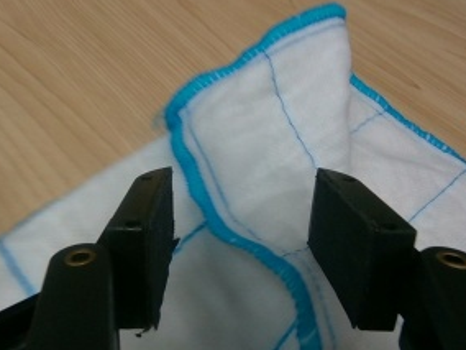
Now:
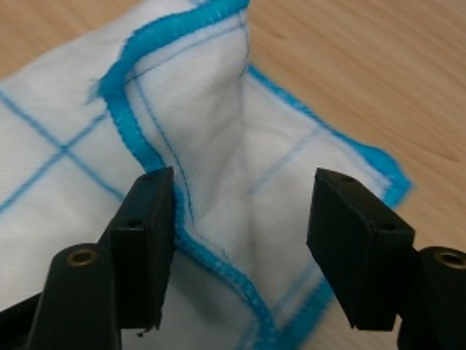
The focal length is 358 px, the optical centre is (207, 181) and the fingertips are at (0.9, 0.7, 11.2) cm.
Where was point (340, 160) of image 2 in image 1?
out of view
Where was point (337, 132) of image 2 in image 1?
out of view
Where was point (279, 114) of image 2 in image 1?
[429, 154]
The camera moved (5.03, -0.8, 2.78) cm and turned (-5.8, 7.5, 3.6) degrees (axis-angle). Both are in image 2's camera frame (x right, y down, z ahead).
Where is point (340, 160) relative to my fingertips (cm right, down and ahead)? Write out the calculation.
Match in image 1: out of view, so can't triangulate
Estimated depth ≈ 14.2 cm
Right of the camera = (x - centre x) · depth / focal length = (340 - 207) · 14.2 / 358 = 5.3 cm
Down from the camera = (y - centre y) · depth / focal length = (160 - 181) · 14.2 / 358 = -0.8 cm
Offset = (right, down, depth) - fingertips = (5.3, -0.8, 14.2) - (0.9, 0.7, 11.2) = (4.4, -1.5, 3.0) cm
If I closed now, would that point be between the fingertips? no
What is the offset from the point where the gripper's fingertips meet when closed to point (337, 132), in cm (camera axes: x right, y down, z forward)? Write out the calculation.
Match in image 1: out of view, so can't triangulate
Estimated depth ≈ 15.2 cm
Right of the camera = (x - centre x) · depth / focal length = (337 - 207) · 15.2 / 358 = 5.5 cm
Down from the camera = (y - centre y) · depth / focal length = (132 - 181) · 15.2 / 358 = -2.1 cm
Offset = (right, down, depth) - fingertips = (5.5, -2.1, 15.2) - (0.9, 0.7, 11.2) = (4.6, -2.8, 4.0) cm
If I closed now, would that point be between the fingertips? no
